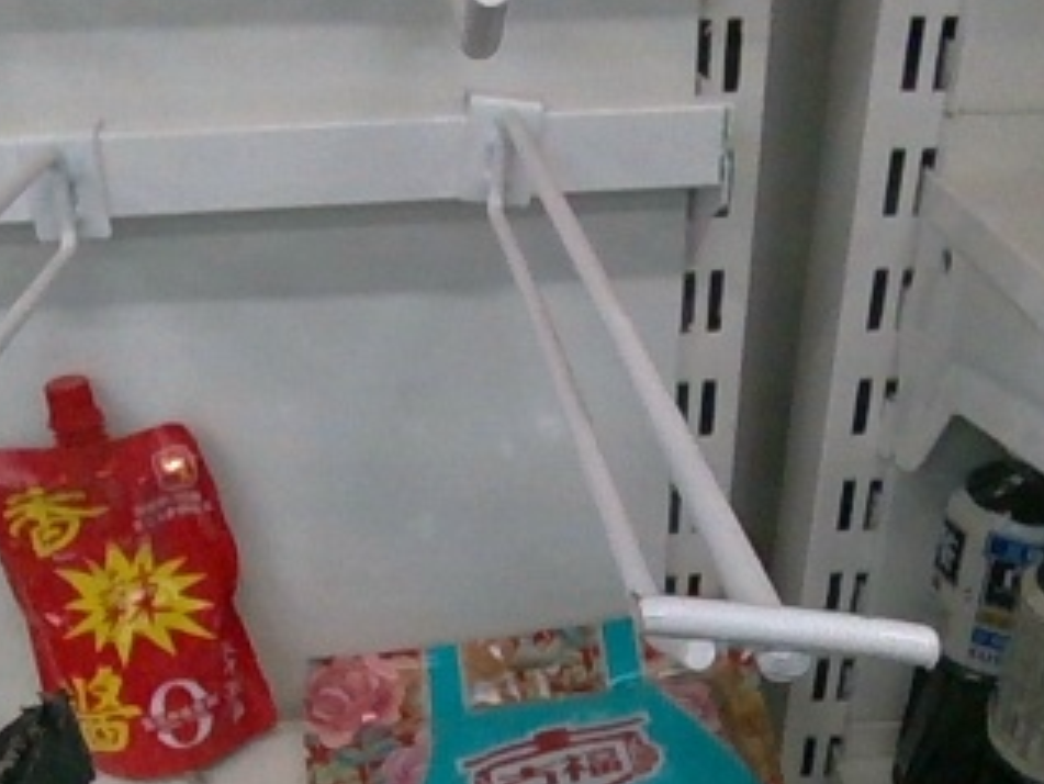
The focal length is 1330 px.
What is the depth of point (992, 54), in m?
0.489
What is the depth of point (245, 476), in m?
0.536
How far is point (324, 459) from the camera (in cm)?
53.8
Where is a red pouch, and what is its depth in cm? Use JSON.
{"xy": [113, 535], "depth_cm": 53.0}
